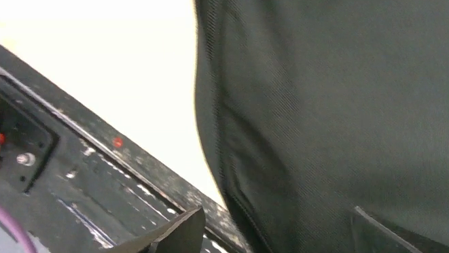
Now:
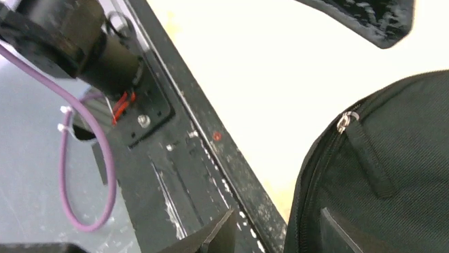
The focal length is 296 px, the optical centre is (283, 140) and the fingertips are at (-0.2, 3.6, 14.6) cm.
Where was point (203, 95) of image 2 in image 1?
[82, 105]
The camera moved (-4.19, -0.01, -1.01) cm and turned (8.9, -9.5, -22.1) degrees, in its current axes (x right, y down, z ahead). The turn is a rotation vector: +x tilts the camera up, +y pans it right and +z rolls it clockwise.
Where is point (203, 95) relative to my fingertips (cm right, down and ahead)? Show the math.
Match in image 1: (82, 105)
Lens distortion: small
Without the rotation = (82, 105) rotated by (-8.9, 9.5, 22.1) degrees = (165, 95)
Parallax in x = 165 − 203 = -38 px
Pixels from centre = 165 − 283 = -118 px
Depth = (focal length × move right − pixels from centre × move ahead) / parallax = (296 × (-4.19) − (-118) × (-1.01)) / (-38) = (-1240.24 − 119.18) / (-38) = -1359.42 / (-38) = 35.8 cm
Right of the camera = (x − centre x) × depth / focal length = (203 − 283) × 35.8 / 296 = -9.7 cm
Down from the camera = (y − centre y) × depth / focal length = (95 − 140) × 35.8 / 296 = -5.4 cm
Offset = (right, down, depth) − fingertips = (-9.7, -5.4, 35.8) − (-0.2, 3.6, 14.6) = (-9.5, -9.0, 21.2) cm
Would the fingertips close on that exact spot? no
